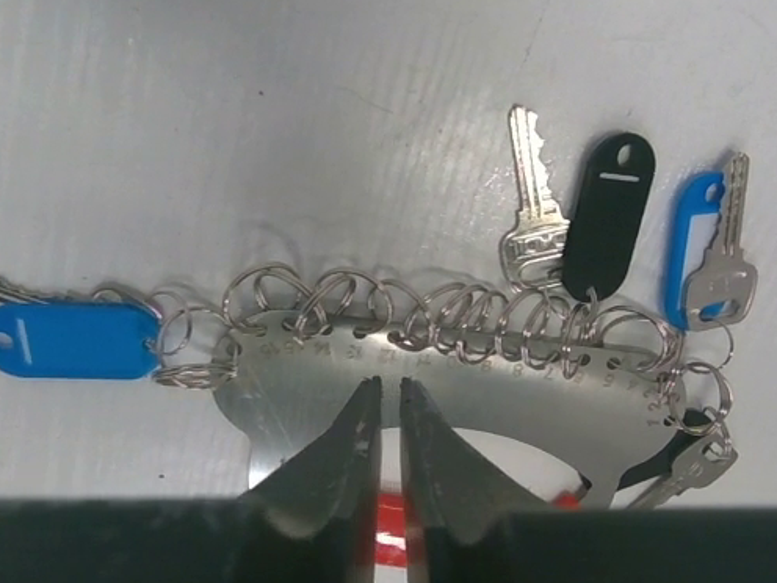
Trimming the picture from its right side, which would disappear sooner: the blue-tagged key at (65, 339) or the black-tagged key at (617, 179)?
The black-tagged key
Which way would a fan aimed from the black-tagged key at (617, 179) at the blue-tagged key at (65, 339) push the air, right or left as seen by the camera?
Left
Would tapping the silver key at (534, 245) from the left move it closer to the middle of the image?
No
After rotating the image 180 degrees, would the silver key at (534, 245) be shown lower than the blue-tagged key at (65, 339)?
Yes
